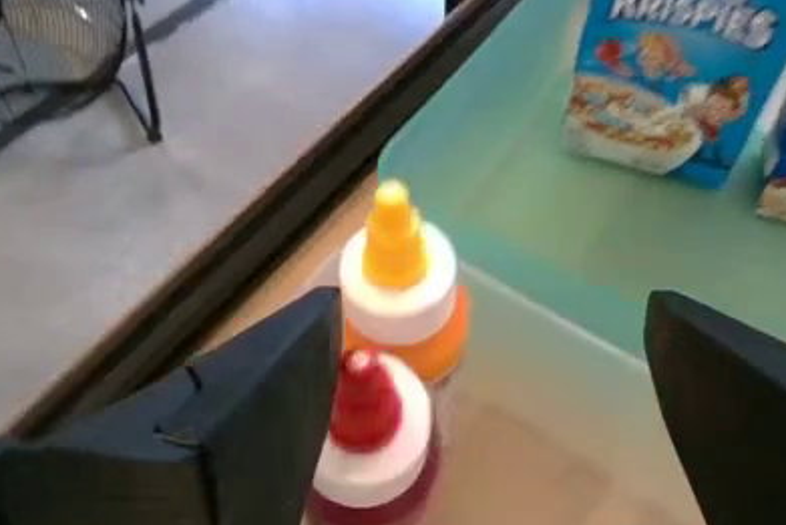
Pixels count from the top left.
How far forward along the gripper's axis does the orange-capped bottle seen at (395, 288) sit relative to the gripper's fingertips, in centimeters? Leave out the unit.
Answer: 3.0
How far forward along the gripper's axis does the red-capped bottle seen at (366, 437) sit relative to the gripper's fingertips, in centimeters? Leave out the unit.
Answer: 0.9
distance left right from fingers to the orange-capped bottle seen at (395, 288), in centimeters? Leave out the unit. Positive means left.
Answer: 1.8
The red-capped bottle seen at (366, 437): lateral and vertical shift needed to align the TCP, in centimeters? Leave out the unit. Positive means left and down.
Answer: (2.3, 3.3)
